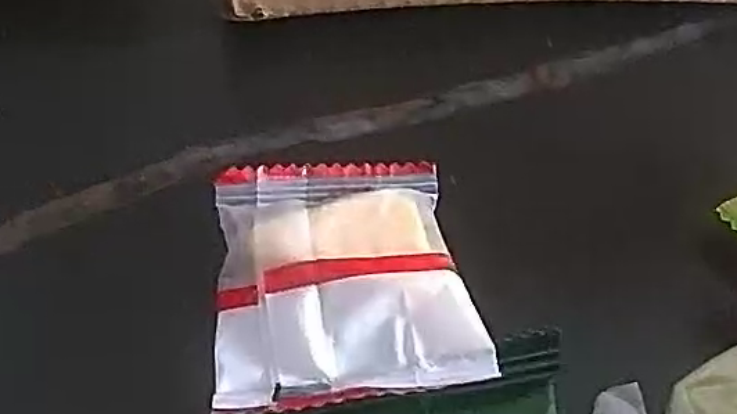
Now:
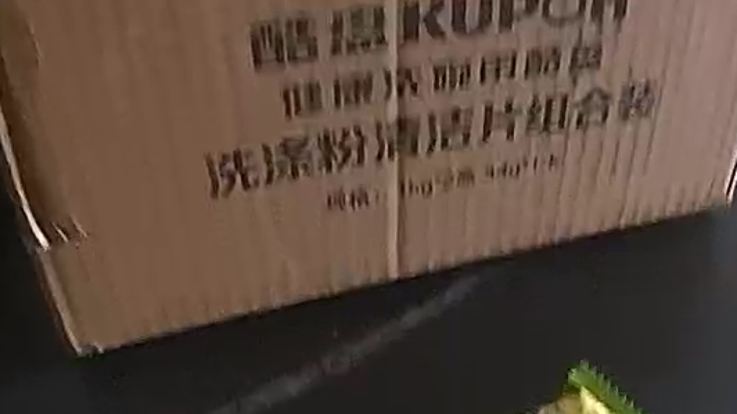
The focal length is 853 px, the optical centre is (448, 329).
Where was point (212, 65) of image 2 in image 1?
out of view
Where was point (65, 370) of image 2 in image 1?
[208, 37]
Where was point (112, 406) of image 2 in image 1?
[271, 84]
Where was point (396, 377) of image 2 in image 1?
[626, 101]
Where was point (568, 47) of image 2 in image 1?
out of view
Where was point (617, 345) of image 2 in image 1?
out of view
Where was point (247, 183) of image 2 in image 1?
out of view
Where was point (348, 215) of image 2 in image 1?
out of view
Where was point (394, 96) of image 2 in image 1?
out of view
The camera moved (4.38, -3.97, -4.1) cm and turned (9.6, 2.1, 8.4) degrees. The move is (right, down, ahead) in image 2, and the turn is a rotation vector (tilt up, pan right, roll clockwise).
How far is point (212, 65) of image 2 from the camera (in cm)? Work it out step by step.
Match in image 1: out of view, so can't triangulate
Estimated depth ≈ 18.8 cm
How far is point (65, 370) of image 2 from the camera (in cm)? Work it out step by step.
Match in image 1: (208, 37)
Lens distortion: too large to triangulate
Estimated depth ≈ 24.0 cm
